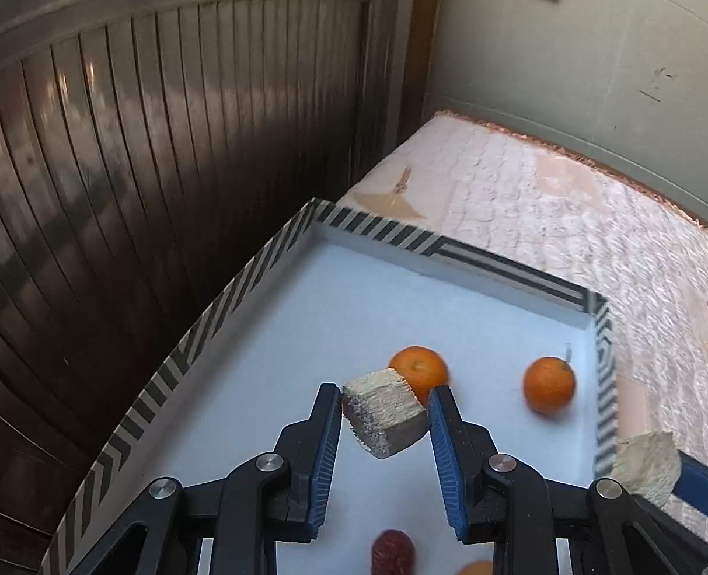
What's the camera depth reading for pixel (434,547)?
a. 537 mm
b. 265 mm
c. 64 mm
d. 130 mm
d

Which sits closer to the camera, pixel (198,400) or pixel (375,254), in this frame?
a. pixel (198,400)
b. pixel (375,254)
a

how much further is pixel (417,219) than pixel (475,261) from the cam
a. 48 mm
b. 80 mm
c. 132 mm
b

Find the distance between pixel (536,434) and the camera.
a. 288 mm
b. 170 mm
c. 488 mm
b

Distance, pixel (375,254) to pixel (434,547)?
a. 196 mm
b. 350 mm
a

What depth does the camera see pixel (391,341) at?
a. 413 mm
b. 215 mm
b

